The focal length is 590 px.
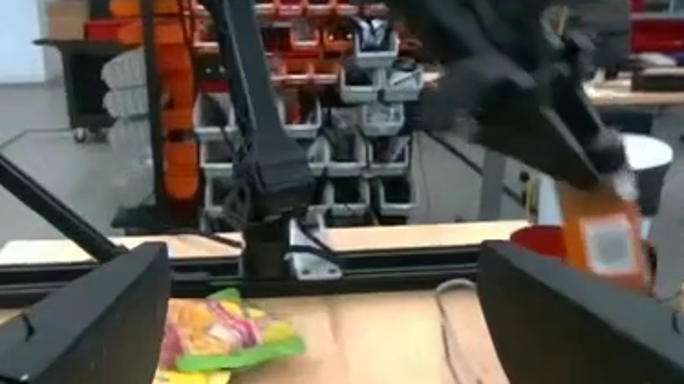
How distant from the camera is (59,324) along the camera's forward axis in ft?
0.222

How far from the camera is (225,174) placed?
230.7cm

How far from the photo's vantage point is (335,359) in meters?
0.559

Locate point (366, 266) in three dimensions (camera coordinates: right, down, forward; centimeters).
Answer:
(2.6, 8.6, 71.1)

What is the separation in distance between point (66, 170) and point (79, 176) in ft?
0.560

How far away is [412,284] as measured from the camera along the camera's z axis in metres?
0.688

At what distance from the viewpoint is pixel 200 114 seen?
2291mm

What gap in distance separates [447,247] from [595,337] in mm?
672

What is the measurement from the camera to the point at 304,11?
212.7 centimetres

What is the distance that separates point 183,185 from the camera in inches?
101.33

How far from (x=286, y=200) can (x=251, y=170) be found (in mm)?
49

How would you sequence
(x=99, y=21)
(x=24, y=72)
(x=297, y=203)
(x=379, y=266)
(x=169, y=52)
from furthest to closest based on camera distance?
(x=24, y=72), (x=99, y=21), (x=169, y=52), (x=379, y=266), (x=297, y=203)

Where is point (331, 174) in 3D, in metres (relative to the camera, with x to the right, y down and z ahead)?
(-0.047, -0.068, 2.279)

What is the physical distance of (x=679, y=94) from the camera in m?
2.363

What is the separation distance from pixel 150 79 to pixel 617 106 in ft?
6.103

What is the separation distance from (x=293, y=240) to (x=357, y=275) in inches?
3.42

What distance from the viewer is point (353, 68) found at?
218.9 cm

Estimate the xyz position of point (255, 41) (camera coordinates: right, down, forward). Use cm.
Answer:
(-9.6, -16.4, 62.9)

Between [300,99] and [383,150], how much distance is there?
37.7cm

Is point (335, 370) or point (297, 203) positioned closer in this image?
point (335, 370)

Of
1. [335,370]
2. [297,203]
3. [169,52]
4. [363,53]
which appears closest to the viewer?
[335,370]

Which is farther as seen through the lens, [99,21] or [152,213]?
[99,21]

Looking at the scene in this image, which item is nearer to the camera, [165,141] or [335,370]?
[335,370]
